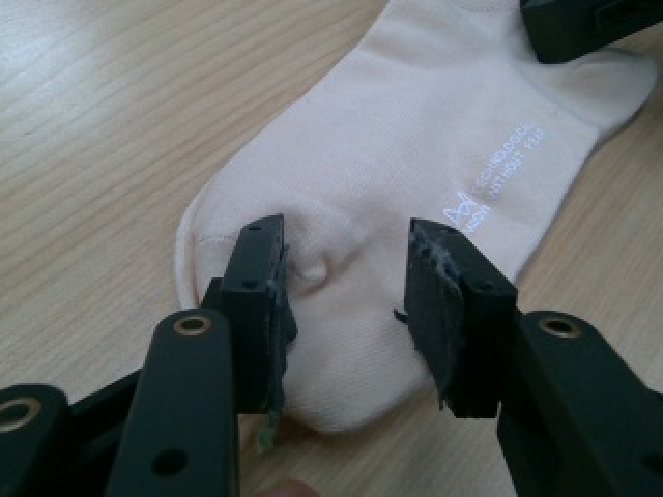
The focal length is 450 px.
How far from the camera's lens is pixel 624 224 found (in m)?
0.146

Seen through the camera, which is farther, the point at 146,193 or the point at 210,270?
the point at 146,193

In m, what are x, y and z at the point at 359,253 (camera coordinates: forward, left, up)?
(0.103, -0.006, -0.001)

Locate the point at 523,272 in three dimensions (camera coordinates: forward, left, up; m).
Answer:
(0.129, -0.053, -0.007)

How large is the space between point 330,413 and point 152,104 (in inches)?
4.20

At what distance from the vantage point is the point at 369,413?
10.1cm

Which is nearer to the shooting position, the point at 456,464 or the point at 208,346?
the point at 208,346

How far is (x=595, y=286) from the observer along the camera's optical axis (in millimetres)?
132

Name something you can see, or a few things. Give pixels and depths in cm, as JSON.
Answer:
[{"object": "sock", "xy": [402, 168], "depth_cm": 11.8}]

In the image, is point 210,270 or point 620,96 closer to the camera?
point 210,270

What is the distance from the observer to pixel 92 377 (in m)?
0.097

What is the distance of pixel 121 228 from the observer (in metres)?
0.116

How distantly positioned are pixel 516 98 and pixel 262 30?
3.68 inches

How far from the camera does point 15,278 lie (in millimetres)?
105

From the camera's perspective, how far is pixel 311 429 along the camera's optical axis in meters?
0.100

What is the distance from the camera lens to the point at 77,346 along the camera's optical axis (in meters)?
0.099

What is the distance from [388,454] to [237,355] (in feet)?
0.163

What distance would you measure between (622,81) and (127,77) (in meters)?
0.174
